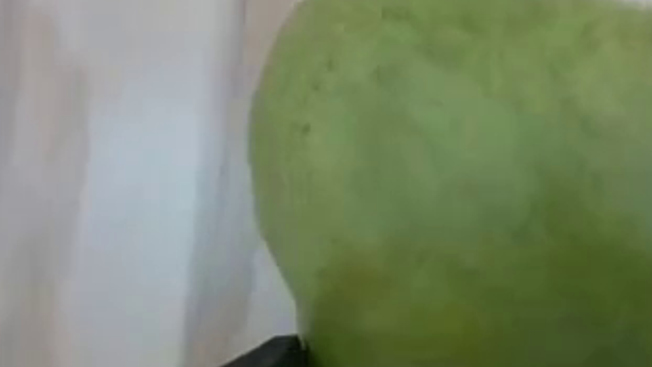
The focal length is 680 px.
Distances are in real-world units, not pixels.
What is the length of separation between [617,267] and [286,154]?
4.4 centimetres

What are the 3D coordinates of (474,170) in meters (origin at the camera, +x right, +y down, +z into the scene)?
(0.017, -0.001, 0.075)

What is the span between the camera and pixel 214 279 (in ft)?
0.485

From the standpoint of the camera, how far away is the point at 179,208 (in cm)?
15.0

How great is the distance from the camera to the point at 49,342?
0.151 metres

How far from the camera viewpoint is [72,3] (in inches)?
6.19

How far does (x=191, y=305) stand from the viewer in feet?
0.485

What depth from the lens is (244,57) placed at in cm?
15.1

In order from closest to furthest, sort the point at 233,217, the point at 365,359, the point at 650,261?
the point at 650,261, the point at 365,359, the point at 233,217

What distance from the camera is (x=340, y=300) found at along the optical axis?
0.089m

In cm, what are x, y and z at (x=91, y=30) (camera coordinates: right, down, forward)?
(-4.8, -3.1, 15.6)

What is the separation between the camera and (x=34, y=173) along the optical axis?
15.5 cm

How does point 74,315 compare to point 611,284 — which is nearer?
point 611,284

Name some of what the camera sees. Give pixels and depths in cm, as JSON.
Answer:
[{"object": "green pear", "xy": [531, 208], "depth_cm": 7.3}]

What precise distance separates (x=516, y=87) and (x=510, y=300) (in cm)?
2.4

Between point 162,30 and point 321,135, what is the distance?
80 millimetres

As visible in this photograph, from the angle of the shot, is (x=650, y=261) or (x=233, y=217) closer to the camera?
(x=650, y=261)

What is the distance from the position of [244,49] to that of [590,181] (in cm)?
9.7
